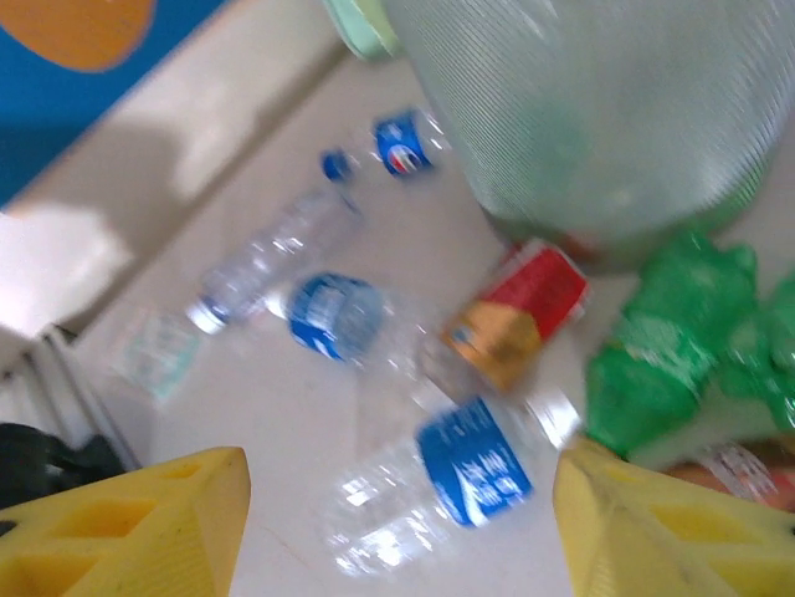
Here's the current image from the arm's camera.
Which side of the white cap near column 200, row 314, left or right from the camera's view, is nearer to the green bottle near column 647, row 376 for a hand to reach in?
right
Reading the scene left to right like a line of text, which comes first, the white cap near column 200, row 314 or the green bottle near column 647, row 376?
the white cap
